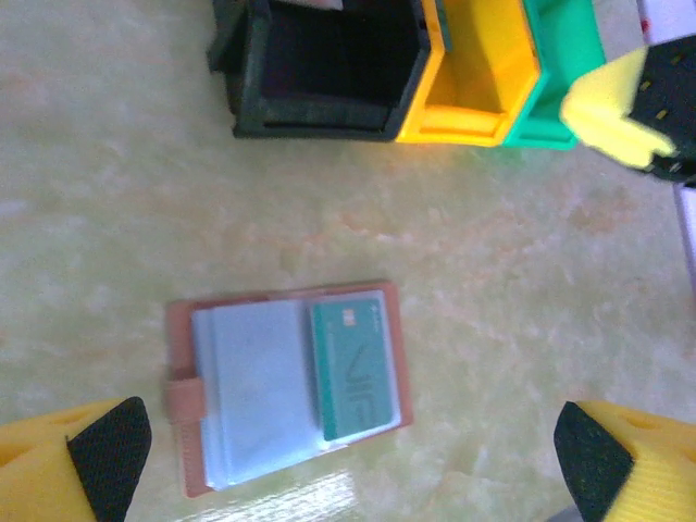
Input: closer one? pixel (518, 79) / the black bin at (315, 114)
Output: The black bin at (315, 114)
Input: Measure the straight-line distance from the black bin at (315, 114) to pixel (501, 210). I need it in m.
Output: 0.228 metres
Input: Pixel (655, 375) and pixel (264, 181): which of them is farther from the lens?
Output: Pixel (655, 375)
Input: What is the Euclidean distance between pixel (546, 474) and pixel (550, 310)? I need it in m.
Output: 0.154 metres
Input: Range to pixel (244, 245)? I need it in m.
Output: 0.267 metres
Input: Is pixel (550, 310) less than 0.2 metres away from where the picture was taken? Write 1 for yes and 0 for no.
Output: 0
